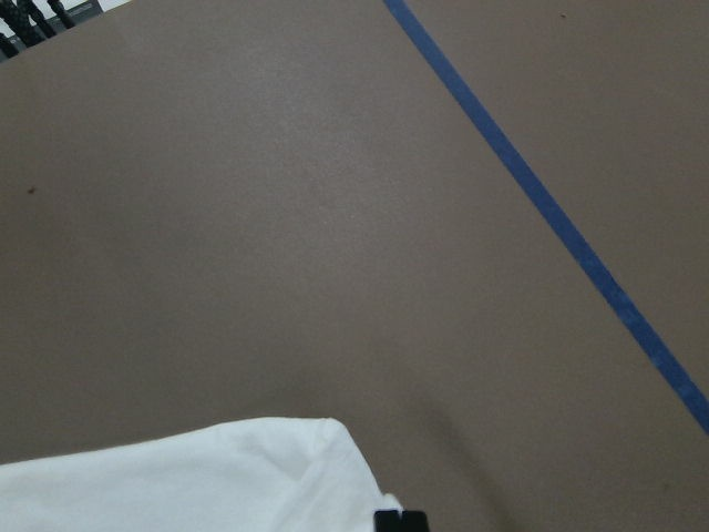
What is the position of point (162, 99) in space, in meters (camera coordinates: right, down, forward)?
(-0.102, -0.087, 0.271)

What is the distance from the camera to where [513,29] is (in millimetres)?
282

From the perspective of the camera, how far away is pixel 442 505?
21.5 cm

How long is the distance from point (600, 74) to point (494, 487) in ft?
0.711

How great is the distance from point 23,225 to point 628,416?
11.68 inches

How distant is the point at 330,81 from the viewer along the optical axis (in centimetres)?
27.3

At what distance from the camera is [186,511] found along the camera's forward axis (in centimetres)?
21.1

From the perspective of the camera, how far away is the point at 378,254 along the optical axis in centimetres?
24.6

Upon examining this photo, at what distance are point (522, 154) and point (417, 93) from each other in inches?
2.50

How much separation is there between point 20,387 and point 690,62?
1.224 feet

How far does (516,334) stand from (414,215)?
7.4 cm

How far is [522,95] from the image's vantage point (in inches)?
10.65

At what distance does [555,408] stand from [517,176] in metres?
0.112

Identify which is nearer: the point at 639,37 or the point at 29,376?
the point at 29,376

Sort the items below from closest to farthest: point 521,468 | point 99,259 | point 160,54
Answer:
1. point 521,468
2. point 99,259
3. point 160,54

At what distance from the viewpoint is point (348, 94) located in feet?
0.889

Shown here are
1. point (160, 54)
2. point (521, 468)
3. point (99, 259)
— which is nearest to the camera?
point (521, 468)

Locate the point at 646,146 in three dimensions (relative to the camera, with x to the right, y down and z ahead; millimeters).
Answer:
(149, -60, 262)

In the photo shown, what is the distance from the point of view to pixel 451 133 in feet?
0.867

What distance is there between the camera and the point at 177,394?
22.7 cm

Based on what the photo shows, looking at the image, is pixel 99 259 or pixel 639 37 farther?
pixel 639 37

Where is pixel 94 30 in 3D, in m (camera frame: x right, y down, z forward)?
(-0.145, -0.130, 0.283)

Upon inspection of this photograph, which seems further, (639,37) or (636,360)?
(639,37)
